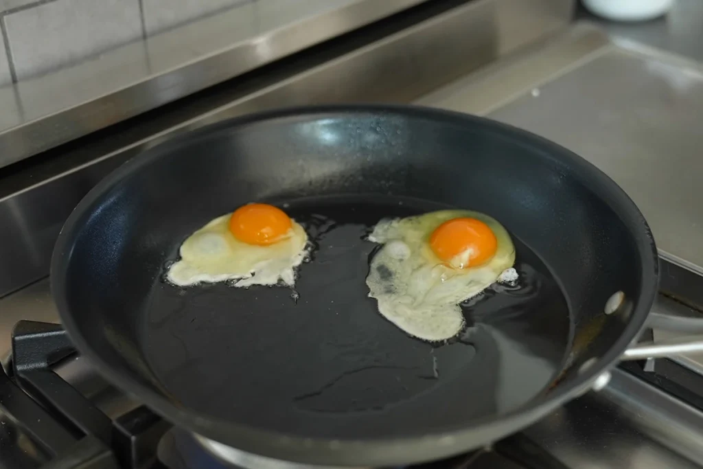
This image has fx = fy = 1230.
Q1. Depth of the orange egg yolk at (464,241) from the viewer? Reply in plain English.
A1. 64.7 cm from the camera.

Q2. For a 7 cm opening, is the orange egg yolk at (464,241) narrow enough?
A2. Yes.

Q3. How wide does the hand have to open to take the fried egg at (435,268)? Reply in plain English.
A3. Close to 7.7 cm.

